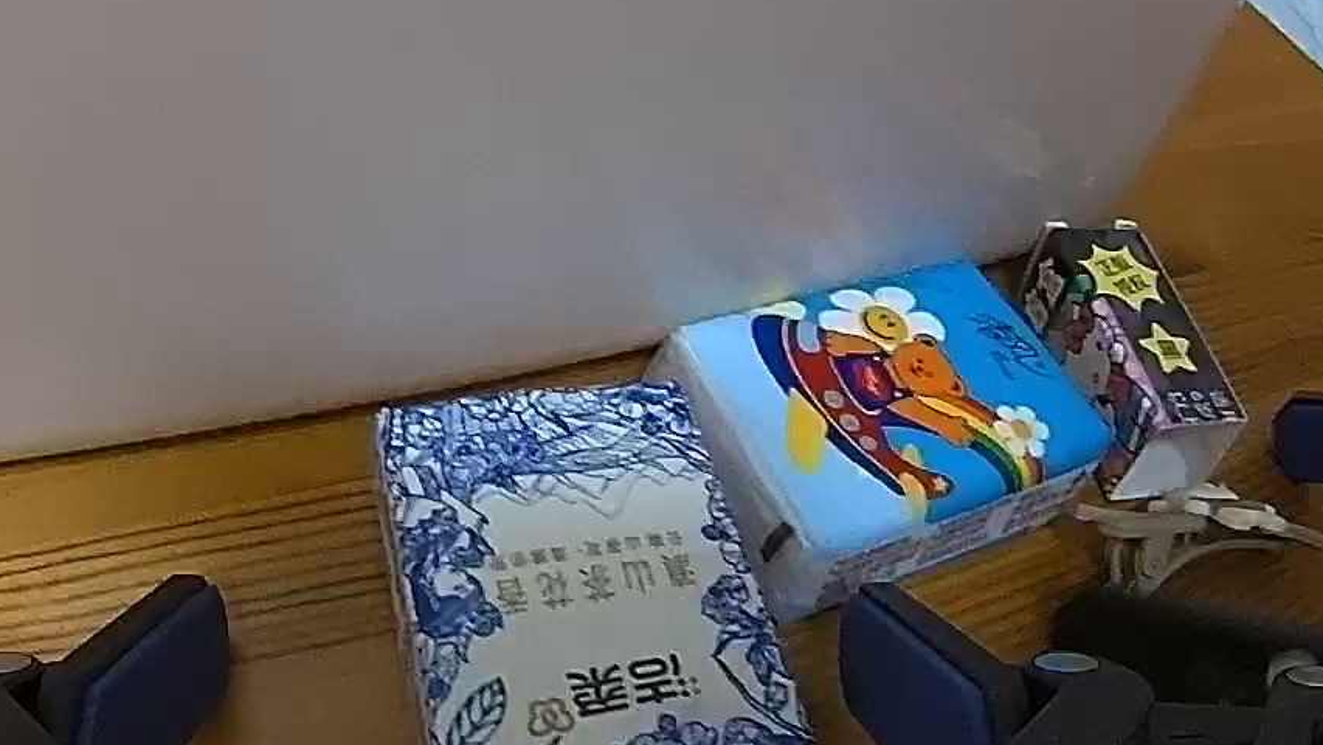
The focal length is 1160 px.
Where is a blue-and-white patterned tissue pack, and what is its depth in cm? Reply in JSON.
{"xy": [596, 613], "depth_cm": 14.6}
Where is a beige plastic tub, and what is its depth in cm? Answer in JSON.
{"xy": [417, 55], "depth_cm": 12.6}
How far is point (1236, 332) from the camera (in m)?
0.232
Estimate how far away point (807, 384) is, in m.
0.177
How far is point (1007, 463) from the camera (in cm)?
17.1
